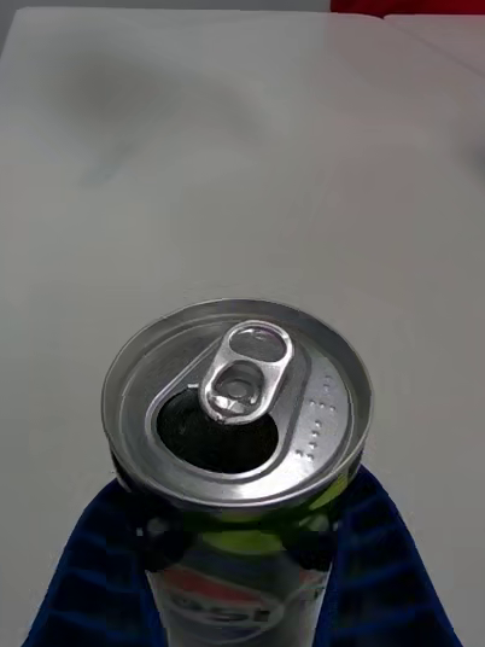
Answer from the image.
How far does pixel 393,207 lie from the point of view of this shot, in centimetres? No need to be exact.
35
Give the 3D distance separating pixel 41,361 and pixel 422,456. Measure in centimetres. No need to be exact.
17
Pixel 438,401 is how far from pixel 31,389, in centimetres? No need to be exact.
18
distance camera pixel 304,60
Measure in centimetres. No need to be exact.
59
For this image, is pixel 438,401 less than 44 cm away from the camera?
yes
